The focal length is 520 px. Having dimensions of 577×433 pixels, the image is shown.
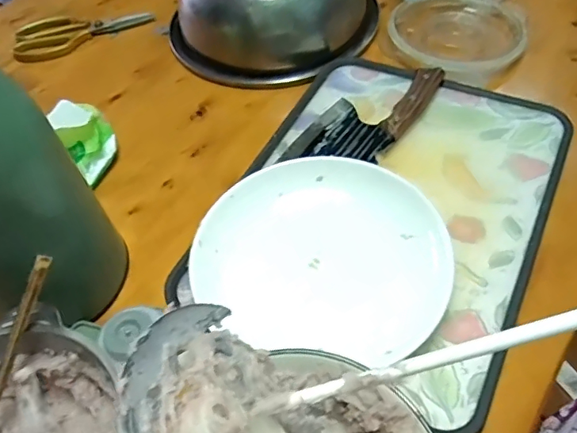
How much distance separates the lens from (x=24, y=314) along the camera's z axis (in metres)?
0.36

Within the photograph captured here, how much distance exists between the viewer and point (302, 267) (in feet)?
1.53

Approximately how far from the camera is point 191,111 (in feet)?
2.11

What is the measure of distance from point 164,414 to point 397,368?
8.3 centimetres

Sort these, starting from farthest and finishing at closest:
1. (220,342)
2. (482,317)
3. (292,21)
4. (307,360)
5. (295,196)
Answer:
1. (292,21)
2. (295,196)
3. (482,317)
4. (307,360)
5. (220,342)

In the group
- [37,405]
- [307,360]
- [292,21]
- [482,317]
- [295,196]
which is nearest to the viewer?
[37,405]

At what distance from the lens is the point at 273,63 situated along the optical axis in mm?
683

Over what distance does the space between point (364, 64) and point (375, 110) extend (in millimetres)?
81

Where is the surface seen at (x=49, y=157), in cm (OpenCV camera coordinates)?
(-18.6, -4.6, 40.3)

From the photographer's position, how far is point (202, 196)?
559 millimetres

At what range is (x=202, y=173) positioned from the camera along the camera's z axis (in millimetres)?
576

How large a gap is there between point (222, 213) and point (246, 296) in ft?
0.28

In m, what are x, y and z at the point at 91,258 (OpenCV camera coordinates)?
(-0.175, 0.037, 0.460)

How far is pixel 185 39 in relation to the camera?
69.8 cm

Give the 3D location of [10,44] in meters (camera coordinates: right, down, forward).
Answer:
(-0.414, -0.257, 0.770)

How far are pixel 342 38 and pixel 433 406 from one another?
0.48m

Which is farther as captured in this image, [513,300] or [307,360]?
[513,300]

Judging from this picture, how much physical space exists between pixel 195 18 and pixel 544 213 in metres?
0.48

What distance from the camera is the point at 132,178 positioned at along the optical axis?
0.58 m

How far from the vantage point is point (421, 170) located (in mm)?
529

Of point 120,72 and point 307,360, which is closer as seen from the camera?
point 307,360

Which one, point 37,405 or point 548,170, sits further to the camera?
point 548,170

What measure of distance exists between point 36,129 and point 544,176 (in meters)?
0.46
